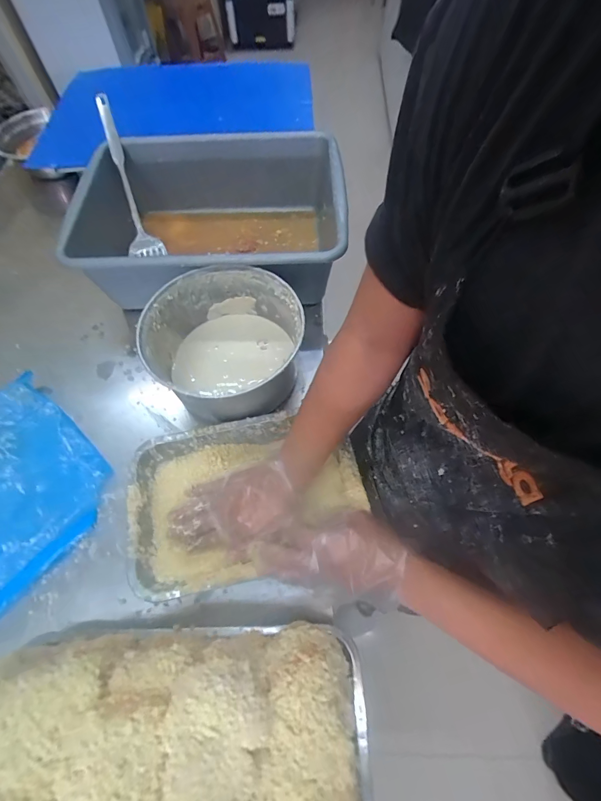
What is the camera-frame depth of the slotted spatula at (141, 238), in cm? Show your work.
Opposite edges: (95, 96), (157, 256)
True size across the view ≈ 34.1 cm
Size in the image = sqrt((157 - 95)^2 + (256 - 96)^2) = 172 px
Focal length ≈ 350 px
Depth = focal length * true size / size in the image = 350 * 34.1 / 172 = 69.4 cm
